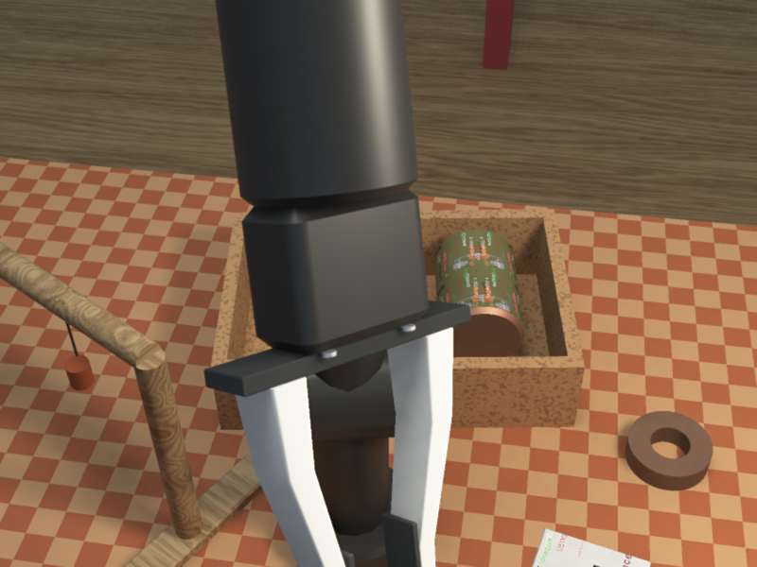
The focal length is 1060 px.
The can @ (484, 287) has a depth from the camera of 91 centimeters.
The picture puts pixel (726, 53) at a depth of 275 centimeters.
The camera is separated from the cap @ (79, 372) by 75 centimeters.
